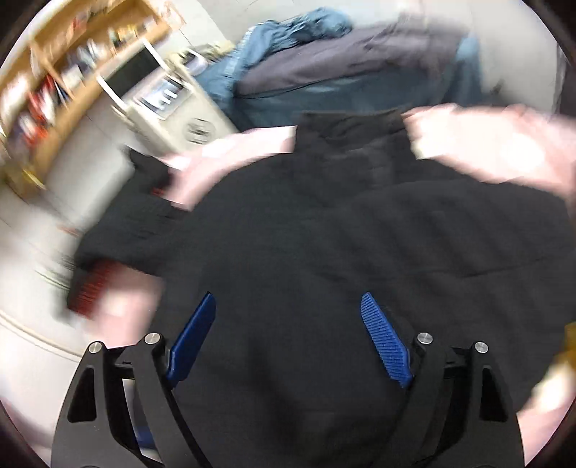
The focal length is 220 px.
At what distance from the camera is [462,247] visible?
134mm

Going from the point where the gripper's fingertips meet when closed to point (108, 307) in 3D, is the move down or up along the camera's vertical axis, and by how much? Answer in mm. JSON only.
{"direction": "down", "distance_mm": 161}

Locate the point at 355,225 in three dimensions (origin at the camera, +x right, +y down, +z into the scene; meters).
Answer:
(0.063, -0.007, 0.195)

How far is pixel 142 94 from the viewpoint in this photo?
832 mm

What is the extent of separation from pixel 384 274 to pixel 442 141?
266 millimetres

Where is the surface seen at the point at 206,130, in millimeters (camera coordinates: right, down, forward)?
(-448, -576, 1097)

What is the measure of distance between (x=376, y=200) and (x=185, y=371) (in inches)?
7.53

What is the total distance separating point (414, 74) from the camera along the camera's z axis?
1.510 ft

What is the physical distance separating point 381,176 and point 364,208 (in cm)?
7.3

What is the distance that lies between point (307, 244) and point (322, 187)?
0.305 feet

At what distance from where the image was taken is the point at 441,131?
275mm

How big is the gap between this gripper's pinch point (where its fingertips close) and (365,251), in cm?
8.7

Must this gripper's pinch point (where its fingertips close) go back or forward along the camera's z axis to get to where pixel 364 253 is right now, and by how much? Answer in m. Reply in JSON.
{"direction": "forward", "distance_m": 0.053}

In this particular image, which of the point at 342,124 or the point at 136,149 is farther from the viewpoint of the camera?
the point at 136,149

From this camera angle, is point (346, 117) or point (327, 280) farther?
point (346, 117)

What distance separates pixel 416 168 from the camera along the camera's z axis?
0.226m

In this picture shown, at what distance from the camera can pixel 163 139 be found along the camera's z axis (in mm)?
961

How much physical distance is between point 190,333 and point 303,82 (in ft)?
3.360

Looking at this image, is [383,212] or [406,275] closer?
[406,275]

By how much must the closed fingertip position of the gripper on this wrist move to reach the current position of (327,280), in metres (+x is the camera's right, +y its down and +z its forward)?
(0.036, 0.006, 0.063)

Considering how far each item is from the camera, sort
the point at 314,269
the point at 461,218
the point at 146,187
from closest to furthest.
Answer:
the point at 461,218 < the point at 314,269 < the point at 146,187

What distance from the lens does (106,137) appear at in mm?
1085

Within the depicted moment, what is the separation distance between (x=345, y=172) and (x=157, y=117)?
1075 millimetres

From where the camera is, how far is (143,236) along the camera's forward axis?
0.348 m

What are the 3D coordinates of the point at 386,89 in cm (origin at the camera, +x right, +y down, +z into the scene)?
(34.5, -49.1, 58.4)

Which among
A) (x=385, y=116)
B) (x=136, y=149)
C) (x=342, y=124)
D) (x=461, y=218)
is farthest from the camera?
(x=136, y=149)

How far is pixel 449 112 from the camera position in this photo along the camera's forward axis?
287 millimetres
